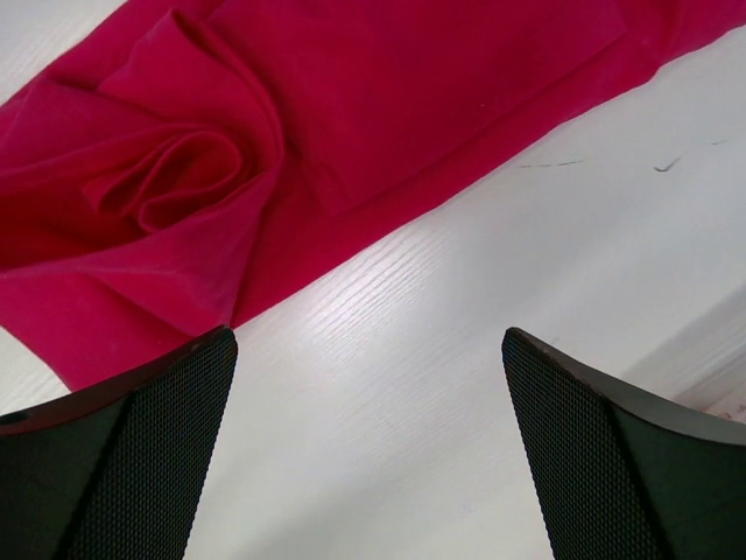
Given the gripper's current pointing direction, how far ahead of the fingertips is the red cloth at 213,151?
About 98 millimeters.
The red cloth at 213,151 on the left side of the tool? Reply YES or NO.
YES.
